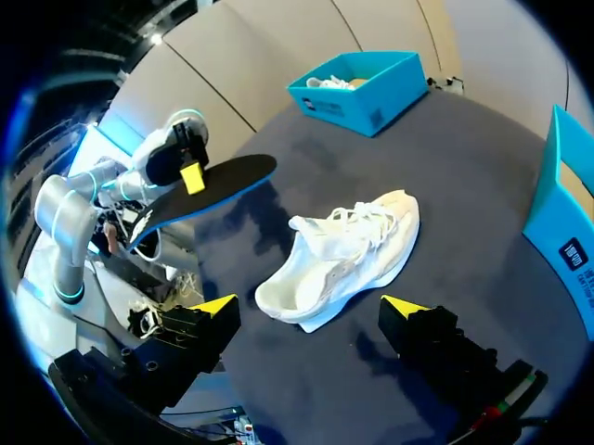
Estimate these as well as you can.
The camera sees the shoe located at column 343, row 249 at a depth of 0.218 m.
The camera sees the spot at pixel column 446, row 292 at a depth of 0.228 m.
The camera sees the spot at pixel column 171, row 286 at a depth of 2.111 m.
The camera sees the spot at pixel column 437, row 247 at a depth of 0.265 m.
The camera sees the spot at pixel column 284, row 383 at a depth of 0.277 m.
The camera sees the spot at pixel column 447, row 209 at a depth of 0.278 m.
